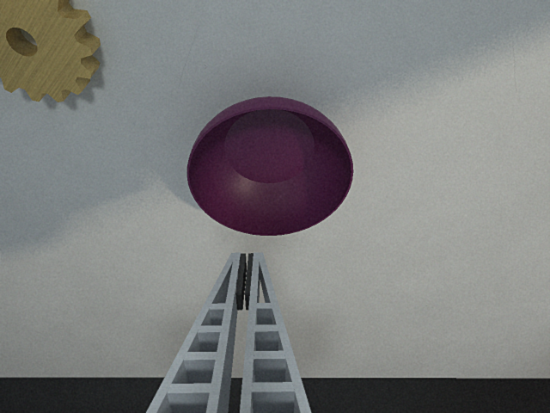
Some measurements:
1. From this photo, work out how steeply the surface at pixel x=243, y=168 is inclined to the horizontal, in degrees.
0
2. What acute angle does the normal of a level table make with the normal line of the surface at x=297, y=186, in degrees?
42
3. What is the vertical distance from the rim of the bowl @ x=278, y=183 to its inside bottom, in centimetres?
2.9
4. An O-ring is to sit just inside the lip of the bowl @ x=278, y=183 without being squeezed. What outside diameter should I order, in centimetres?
8.2
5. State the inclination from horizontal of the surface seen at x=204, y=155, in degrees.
53
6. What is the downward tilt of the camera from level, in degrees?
45
